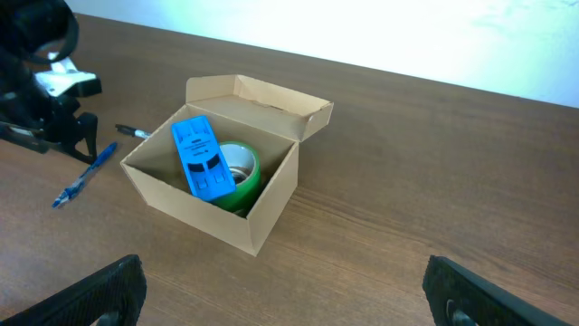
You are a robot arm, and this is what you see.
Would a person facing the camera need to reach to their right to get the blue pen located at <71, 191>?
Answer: yes
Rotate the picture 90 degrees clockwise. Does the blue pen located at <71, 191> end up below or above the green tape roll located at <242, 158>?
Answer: above
